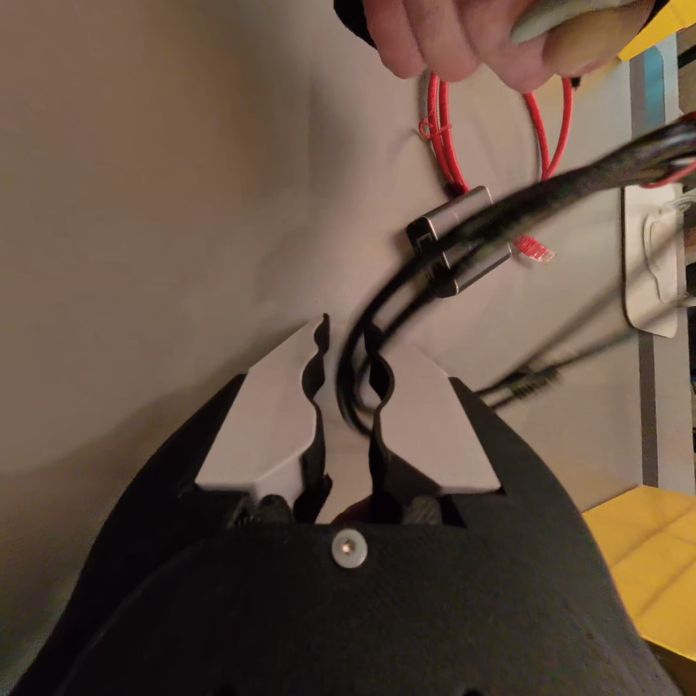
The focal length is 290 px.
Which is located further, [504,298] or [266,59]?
[504,298]

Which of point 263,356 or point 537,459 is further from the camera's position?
point 263,356

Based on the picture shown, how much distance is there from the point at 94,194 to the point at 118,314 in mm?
48

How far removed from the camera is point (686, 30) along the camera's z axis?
6.442 feet

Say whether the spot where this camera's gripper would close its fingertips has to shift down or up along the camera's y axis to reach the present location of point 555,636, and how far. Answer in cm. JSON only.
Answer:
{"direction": "down", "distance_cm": 5.5}

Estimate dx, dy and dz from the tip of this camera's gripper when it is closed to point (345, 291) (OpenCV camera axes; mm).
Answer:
(-2, -18, 16)

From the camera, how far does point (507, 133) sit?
245mm

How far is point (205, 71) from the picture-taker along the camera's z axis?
5.36 inches

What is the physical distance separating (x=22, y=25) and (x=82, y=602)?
0.611ft

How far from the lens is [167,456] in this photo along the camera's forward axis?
6.8cm

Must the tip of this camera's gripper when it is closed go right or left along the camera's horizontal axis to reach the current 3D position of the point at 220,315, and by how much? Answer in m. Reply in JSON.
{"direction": "left", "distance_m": 0.060}

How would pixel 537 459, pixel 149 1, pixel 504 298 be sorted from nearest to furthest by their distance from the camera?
pixel 537 459 → pixel 149 1 → pixel 504 298

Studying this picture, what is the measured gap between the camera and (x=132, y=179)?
12.2 cm

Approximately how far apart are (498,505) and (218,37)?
0.218 m

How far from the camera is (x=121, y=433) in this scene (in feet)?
0.385

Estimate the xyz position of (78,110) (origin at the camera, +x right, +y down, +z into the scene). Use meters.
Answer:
(-0.105, -0.093, 0.114)

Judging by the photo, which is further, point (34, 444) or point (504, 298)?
point (504, 298)

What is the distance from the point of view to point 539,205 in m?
0.070

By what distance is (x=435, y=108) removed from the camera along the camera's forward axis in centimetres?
19.3

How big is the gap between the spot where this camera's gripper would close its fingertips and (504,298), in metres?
0.154

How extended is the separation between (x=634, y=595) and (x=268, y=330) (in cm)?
25.5

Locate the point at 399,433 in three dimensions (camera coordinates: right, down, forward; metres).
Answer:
(0.013, 0.022, 0.075)

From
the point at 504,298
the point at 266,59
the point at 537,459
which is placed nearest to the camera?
the point at 537,459

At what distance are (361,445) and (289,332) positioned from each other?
7.7 centimetres

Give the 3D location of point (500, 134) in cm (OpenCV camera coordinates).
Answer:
(12.5, -17.6, 24.0)

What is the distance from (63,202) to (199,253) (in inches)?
1.88

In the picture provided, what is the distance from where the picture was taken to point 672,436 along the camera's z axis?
0.397 m
